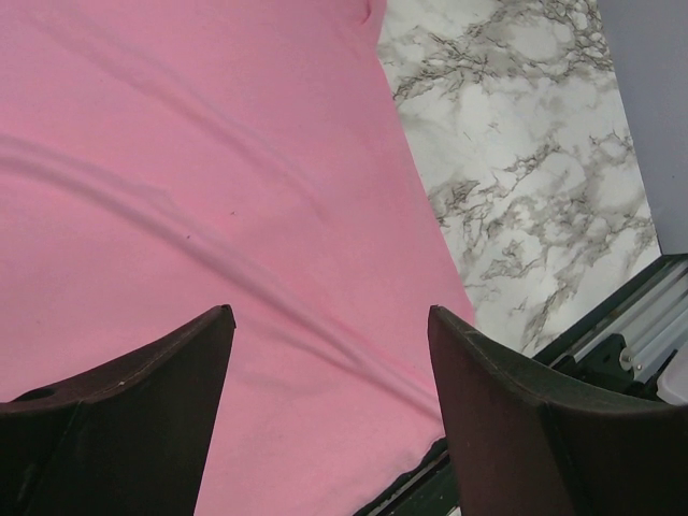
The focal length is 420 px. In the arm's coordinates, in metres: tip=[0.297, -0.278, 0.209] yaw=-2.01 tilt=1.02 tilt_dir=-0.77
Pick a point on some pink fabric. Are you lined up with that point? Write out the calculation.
Pink fabric: pixel (204, 153)
Going straight down, the gripper lands at: (221, 302)
Error right in the image: about -0.014 m
Error up in the image: about 0.110 m
Image right, in the arm's axes = (cos(yaw), sin(yaw)) = (cos(-2.01), sin(-2.01)) = (-0.425, -0.905)
Image up, in the arm's axes = (-sin(yaw), cos(yaw)) = (0.905, -0.425)
Move = error right * image right + error up * image up = -0.014 * (-0.425, -0.905) + 0.110 * (0.905, -0.425) = (0.105, -0.034) m
New position = tip + move = (0.297, -0.278) + (0.105, -0.034) = (0.402, -0.312) m
Length of the move = sqrt(0.105^2 + (-0.034)^2) = 0.110 m
Lined up (within 0.02 m)? 0.110 >= 0.02, so no
